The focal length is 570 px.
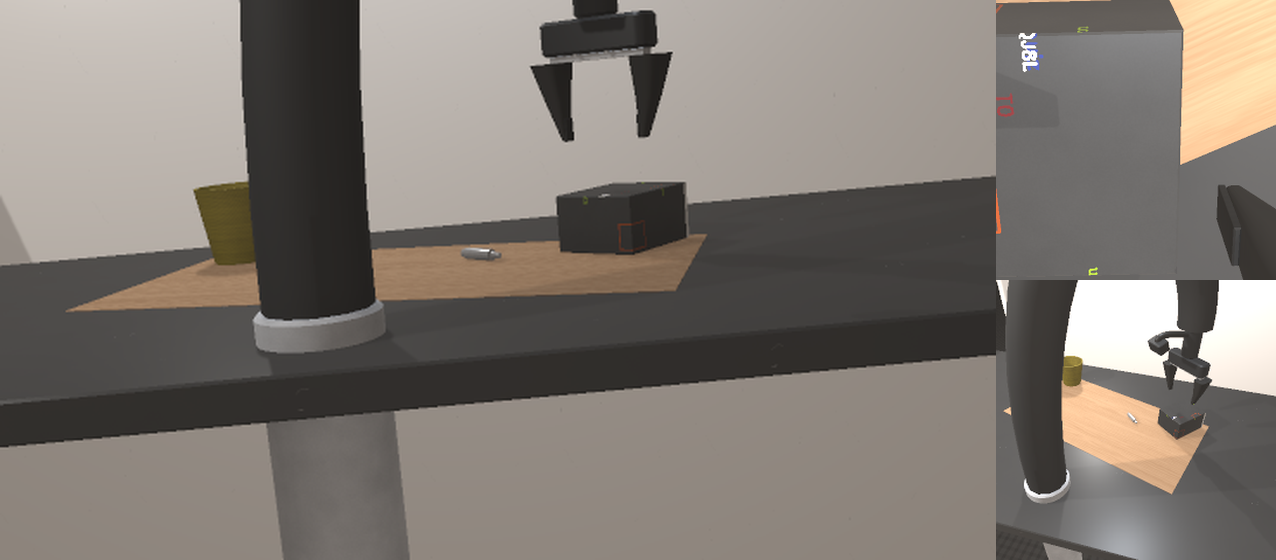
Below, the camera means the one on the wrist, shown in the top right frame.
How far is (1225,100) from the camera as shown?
253 millimetres

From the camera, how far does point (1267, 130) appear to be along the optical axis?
0.261 m

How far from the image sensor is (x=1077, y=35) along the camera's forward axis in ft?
0.606

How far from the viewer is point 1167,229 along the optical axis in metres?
0.218

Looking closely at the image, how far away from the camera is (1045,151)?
20.2 cm

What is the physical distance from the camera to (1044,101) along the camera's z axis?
19.4 centimetres
